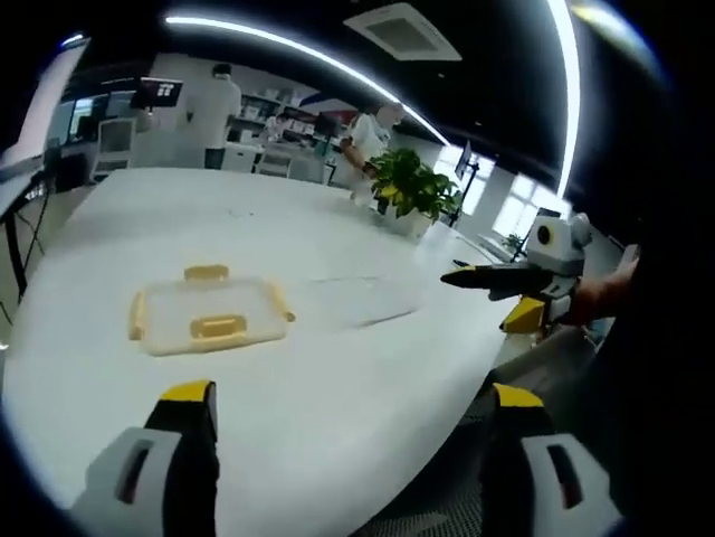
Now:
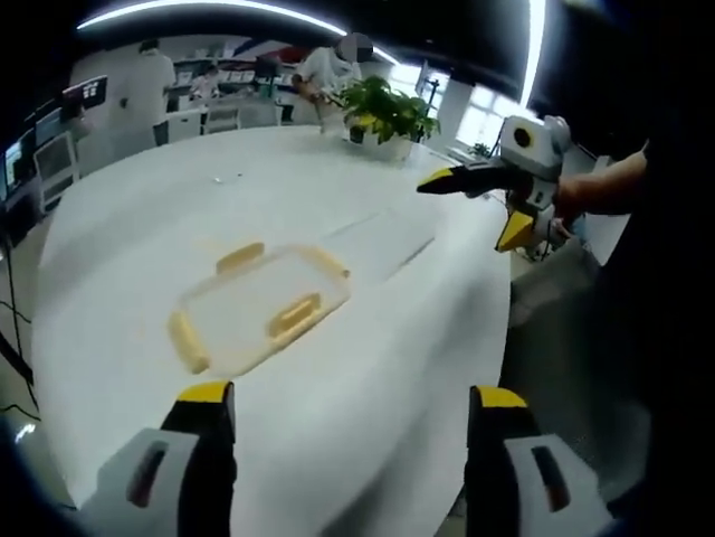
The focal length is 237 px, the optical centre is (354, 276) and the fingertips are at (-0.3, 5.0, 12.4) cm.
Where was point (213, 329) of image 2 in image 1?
[160, 316]
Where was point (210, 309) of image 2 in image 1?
[166, 302]
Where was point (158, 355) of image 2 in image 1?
[114, 314]
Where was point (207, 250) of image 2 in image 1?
[190, 261]
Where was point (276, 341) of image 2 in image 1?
[195, 342]
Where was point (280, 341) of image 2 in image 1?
[199, 344]
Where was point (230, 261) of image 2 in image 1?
[196, 272]
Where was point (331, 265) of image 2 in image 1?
[278, 304]
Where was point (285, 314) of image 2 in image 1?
[207, 322]
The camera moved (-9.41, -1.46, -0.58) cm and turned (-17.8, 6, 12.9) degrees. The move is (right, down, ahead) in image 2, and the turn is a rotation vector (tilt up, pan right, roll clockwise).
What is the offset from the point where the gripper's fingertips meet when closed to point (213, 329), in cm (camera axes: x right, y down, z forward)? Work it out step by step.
Match in image 1: (160, 316)
Lens distortion: too large to triangulate
Estimated depth ~ 19.0 cm
Right of the camera ~ -13.2 cm
Down from the camera ~ 4.9 cm
From the fingertips = (right, down, depth) - fingertips = (-13.2, 4.9, 19.0) - (-0.3, 5.0, 12.4) = (-12.9, -0.1, 6.6) cm
Would the fingertips close on that exact spot? no
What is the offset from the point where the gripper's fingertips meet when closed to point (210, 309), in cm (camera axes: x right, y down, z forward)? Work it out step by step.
Match in image 1: (166, 302)
Lens distortion: too large to triangulate
Estimated depth ~ 20.4 cm
Right of the camera ~ -14.4 cm
Down from the camera ~ 3.2 cm
From the fingertips = (right, down, depth) - fingertips = (-14.4, 3.2, 20.4) - (-0.3, 5.0, 12.4) = (-14.1, -1.8, 8.0) cm
Would the fingertips close on that exact spot? no
